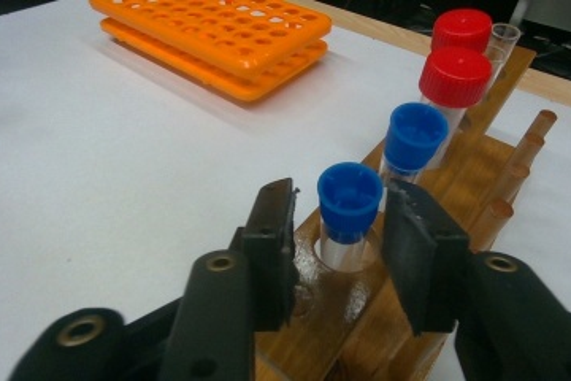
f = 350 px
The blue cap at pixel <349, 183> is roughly 0.012 m across.
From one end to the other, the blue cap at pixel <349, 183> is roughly 0.019 m.
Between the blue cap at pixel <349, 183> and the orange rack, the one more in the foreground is the blue cap.
